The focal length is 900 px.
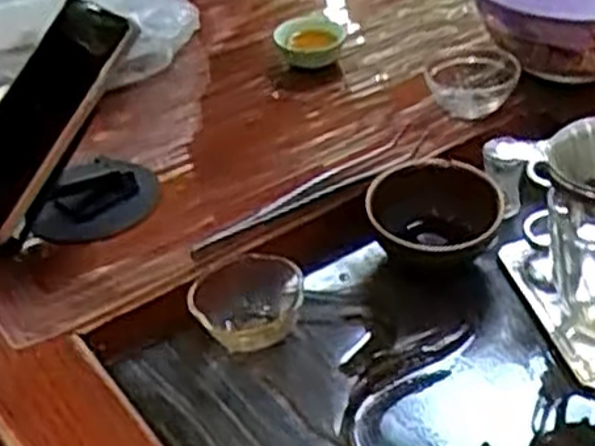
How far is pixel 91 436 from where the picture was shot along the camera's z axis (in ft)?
1.562

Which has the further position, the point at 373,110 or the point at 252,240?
the point at 373,110

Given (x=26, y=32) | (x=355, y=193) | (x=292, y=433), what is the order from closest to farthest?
(x=292, y=433) → (x=355, y=193) → (x=26, y=32)

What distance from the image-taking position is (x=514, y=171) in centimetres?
61.4

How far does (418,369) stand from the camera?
1.775ft

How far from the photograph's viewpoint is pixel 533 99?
0.699m

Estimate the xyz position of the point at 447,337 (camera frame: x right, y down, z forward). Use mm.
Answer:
(93, 71, 556)

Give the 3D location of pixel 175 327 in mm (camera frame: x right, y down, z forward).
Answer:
(-75, 64, 563)

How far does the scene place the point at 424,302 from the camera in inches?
22.33

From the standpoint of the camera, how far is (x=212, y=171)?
66.1 centimetres

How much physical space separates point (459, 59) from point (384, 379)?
303 millimetres

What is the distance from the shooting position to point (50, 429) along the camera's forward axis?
1.598 feet

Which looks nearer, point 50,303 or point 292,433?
point 292,433

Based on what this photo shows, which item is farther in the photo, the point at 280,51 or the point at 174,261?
the point at 280,51

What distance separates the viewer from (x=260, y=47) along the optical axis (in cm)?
75.1

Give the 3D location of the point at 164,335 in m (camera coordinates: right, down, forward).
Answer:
(-0.082, 0.069, 0.564)

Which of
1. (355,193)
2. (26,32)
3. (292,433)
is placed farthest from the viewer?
(26,32)

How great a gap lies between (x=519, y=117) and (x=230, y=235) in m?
0.267

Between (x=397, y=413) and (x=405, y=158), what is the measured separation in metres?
0.197

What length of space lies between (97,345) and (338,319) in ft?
0.485

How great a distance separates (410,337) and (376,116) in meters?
0.221

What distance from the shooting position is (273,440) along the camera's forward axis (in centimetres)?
50.2

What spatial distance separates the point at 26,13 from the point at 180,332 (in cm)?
27.8
